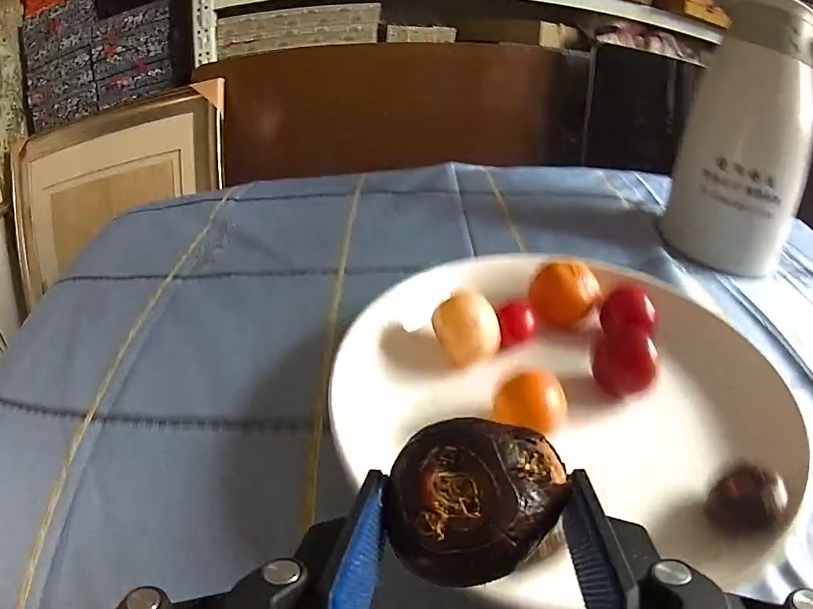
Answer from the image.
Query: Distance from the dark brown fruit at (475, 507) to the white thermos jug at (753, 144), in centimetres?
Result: Around 42.6 centimetres.
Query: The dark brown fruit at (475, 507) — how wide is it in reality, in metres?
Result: Approximately 0.044 metres.
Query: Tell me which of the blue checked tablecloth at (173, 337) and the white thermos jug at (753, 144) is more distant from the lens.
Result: That would be the white thermos jug.
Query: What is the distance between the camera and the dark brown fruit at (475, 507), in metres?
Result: 0.105 metres.
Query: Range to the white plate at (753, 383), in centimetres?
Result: It's roughly 25.8 centimetres from the lens.
